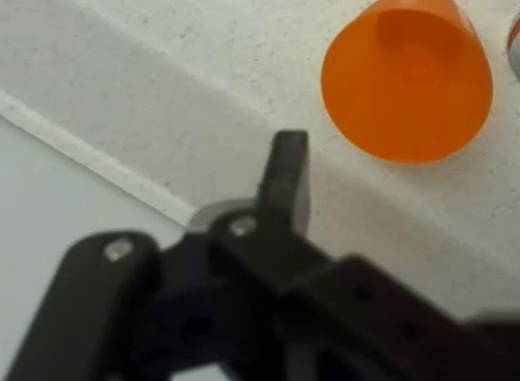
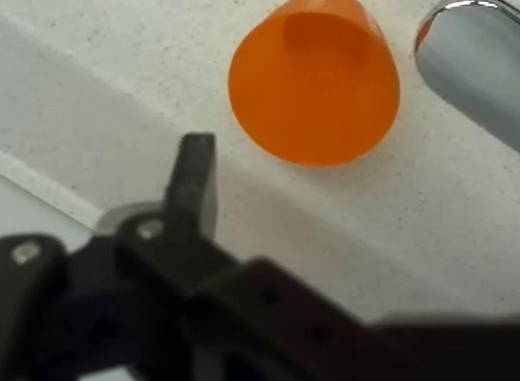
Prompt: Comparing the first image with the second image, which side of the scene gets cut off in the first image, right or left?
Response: right

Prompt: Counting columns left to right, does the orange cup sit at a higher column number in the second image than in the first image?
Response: no

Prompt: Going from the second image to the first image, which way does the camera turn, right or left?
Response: left

